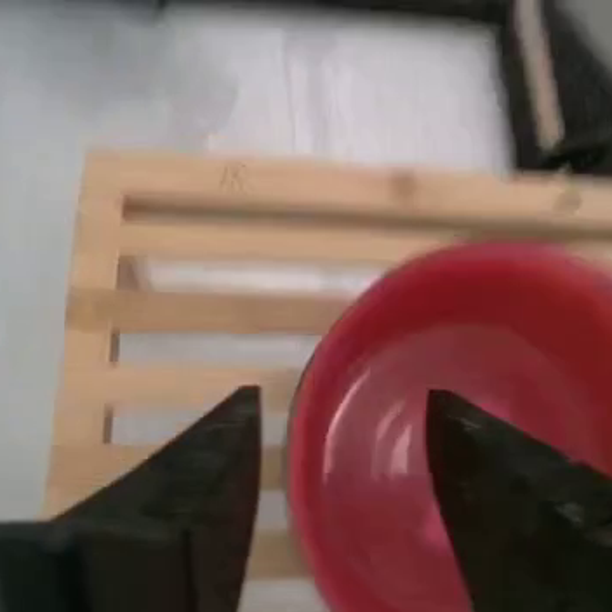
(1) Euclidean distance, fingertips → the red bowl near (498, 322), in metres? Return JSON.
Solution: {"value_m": 0.09}
